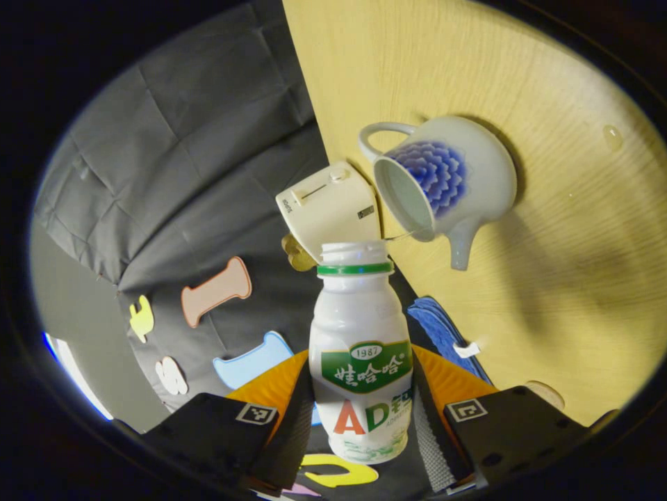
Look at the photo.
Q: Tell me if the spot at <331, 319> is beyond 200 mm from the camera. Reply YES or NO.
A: NO
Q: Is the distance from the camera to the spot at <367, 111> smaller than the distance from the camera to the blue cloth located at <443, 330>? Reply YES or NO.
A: YES
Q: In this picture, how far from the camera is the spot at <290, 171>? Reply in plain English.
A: The distance between the camera and the spot at <290, 171> comes out to 678 mm.
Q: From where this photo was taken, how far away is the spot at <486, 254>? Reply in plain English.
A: The spot at <486, 254> appears at a camera distance of 175 mm.
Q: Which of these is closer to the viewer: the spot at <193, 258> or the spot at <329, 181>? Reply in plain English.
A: Comparing the spot at <193, 258> with the spot at <329, 181>, the nearer to the camera is the spot at <329, 181>.
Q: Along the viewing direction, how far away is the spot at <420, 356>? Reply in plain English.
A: The spot at <420, 356> is at a depth of 111 mm.
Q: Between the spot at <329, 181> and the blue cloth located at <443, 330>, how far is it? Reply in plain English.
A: The spot at <329, 181> lies at a distance from the blue cloth located at <443, 330> of about 408 mm.
